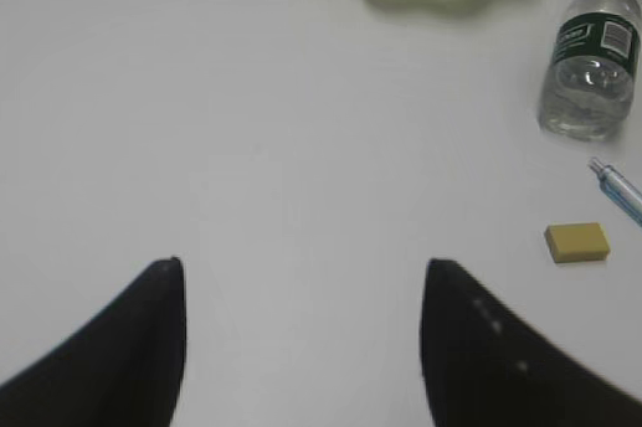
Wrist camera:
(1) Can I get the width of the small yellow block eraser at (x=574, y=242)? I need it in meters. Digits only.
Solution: 0.023
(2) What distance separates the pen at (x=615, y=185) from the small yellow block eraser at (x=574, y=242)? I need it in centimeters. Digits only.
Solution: 6.3
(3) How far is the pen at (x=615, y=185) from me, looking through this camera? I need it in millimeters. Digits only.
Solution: 412
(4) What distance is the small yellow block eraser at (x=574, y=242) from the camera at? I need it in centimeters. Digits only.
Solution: 38.0
